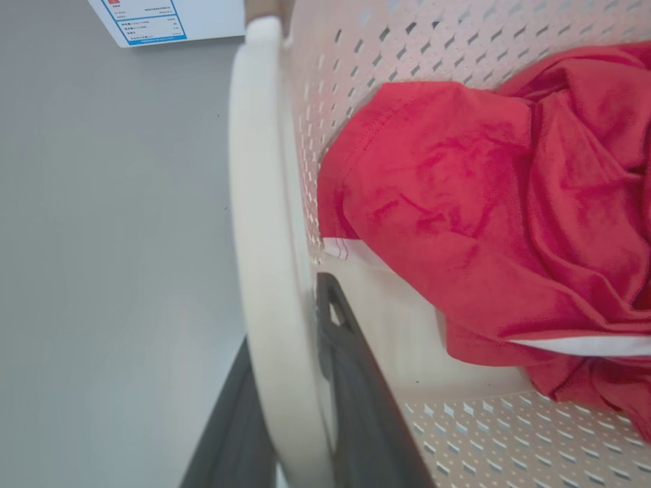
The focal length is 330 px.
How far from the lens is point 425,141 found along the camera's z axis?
0.185 meters

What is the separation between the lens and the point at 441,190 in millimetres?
183

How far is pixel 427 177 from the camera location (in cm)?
18.3

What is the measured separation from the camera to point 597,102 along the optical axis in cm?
17.6

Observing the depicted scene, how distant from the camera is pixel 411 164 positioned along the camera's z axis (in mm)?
183

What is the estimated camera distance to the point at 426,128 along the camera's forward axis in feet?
0.604
